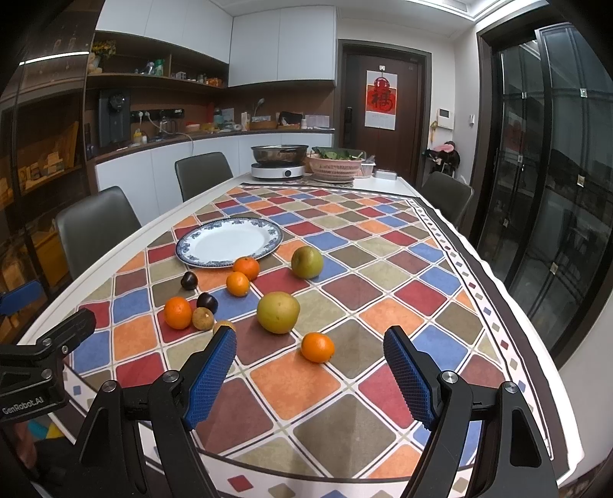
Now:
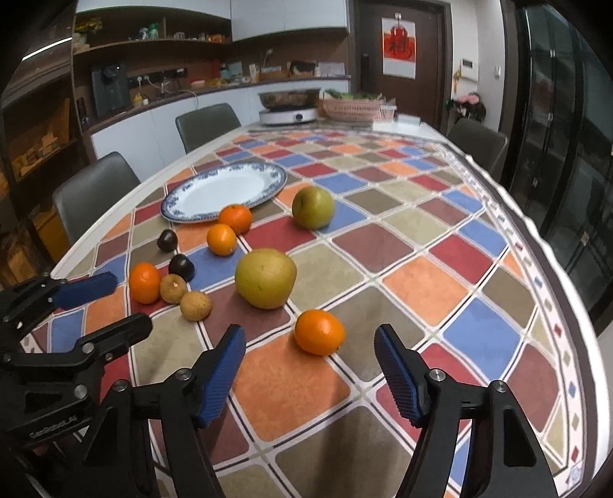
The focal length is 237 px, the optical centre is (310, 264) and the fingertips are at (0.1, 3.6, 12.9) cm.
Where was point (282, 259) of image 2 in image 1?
[291, 299]
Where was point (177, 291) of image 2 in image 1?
[209, 320]
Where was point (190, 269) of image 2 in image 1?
[215, 304]
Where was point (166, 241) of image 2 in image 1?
[188, 281]
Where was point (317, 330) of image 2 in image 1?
[317, 345]
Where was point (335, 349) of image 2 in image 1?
[328, 359]
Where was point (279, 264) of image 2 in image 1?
[290, 302]
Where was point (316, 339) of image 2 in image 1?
[316, 351]
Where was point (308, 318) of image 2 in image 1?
[311, 338]
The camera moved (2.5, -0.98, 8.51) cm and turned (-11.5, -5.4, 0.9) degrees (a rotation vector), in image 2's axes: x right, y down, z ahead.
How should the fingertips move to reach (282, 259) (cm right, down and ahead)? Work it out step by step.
Same point in image 1: (291, 299)
Lens distortion: small
With the camera's turn undone = (291, 299) rotated by (11.5, 5.4, -0.9) degrees = (314, 251)
Parallax in x = 314 − 282 = 32 px
Pixels from centre = 314 − 310 = 4 px
Depth = (focal length × move right − pixels from centre × move ahead) ÷ parallax = (237 × 2.5 − 4 × 8.51) ÷ 32 = (592.5 − 34.04) ÷ 32 = 558.46 ÷ 32 = 17.5 cm
Right of the camera = (x − centre x) × depth ÷ focal length = (282 − 310) × 17.5 ÷ 237 = -2.1 cm
Down from the camera = (y − centre y) × depth ÷ focal length = (259 − 264) × 17.5 ÷ 237 = -0.4 cm
Offset = (right, down, depth) − fingertips = (-2.1, -0.4, 17.5) − (0.1, 3.6, 12.9) = (-2.2, -4.0, 4.6) cm
Would closing now pinch that exact spot? no
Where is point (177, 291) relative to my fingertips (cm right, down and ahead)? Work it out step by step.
Same point in image 1: (209, 320)
Lens distortion: too large to triangulate
Depth ≈ 18.8 cm
Right of the camera ≈ -11.9 cm
Down from the camera ≈ 2.5 cm
Offset = (right, down, depth) − fingertips = (-11.9, 2.5, 18.8) − (0.1, 3.6, 12.9) = (-12.0, -1.1, 5.9) cm
Would closing now pinch that exact spot? no
